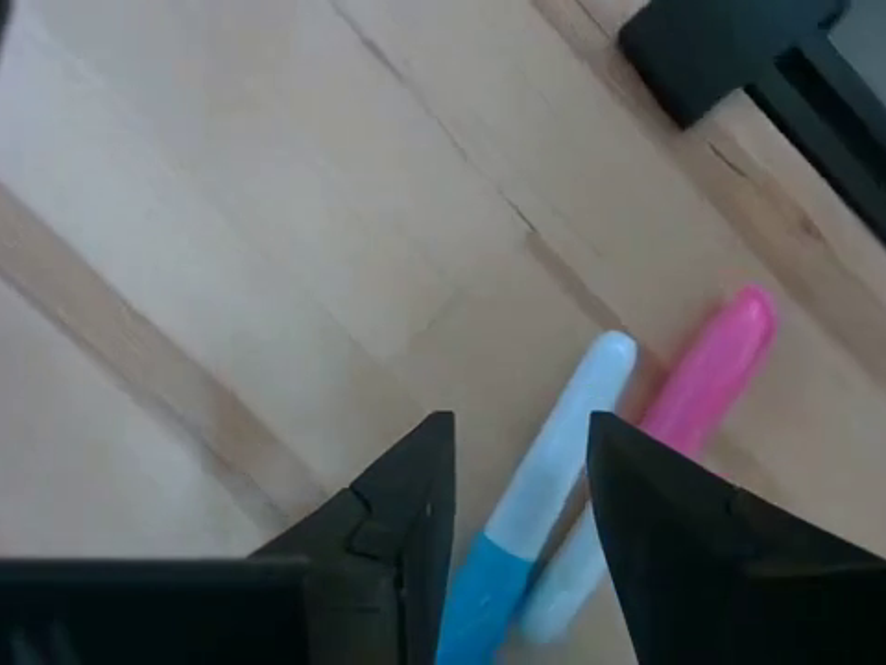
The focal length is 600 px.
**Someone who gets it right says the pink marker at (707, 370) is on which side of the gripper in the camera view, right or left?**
Right.

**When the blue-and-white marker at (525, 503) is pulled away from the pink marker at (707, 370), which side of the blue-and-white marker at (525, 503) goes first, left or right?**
Left.

